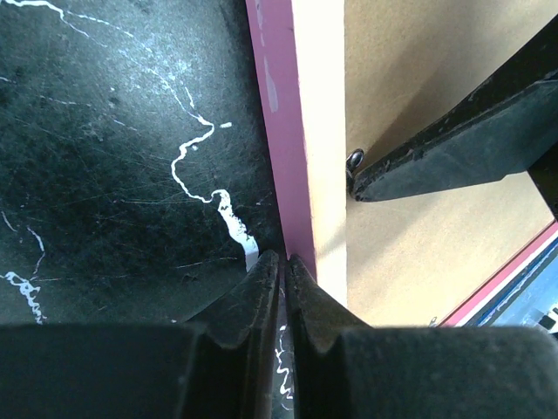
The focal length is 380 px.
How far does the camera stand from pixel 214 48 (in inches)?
3.75

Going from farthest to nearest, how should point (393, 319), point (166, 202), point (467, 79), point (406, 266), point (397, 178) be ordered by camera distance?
1. point (393, 319)
2. point (406, 266)
3. point (467, 79)
4. point (397, 178)
5. point (166, 202)

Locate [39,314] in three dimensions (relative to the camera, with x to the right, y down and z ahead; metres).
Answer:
(-0.065, 0.029, 0.103)

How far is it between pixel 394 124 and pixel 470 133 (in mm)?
31

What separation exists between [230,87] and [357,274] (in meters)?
0.115

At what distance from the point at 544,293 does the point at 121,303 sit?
770 mm

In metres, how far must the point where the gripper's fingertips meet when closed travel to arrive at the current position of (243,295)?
0.053

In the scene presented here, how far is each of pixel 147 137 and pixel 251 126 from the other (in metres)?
0.031

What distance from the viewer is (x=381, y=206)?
0.164 m

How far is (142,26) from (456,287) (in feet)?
0.894

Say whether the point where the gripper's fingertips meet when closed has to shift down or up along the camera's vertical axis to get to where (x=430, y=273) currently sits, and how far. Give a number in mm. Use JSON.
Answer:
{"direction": "down", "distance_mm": 22}

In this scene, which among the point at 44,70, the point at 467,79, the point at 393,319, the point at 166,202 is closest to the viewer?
the point at 44,70

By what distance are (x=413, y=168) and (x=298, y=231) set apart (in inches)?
1.75

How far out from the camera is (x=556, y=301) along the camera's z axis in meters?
0.852

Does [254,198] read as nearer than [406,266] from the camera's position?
Yes

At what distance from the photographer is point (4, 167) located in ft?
0.266

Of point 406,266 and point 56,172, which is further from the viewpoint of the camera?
point 406,266

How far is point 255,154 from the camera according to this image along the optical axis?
0.120 meters

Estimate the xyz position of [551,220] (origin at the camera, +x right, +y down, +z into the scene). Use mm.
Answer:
(247, 10, 333)

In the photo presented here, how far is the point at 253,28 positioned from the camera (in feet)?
0.314

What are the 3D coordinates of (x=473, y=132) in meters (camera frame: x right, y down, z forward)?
(0.060, -0.024, 0.115)

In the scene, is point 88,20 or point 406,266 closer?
point 88,20

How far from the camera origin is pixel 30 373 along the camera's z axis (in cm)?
3.1

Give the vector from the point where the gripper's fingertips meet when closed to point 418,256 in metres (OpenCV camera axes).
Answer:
(0.079, 0.007, 0.064)

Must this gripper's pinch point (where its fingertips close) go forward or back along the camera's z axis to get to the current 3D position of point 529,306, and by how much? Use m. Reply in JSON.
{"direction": "forward", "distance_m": 0.487}

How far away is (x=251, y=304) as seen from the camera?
0.302ft

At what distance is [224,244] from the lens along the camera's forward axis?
131 mm
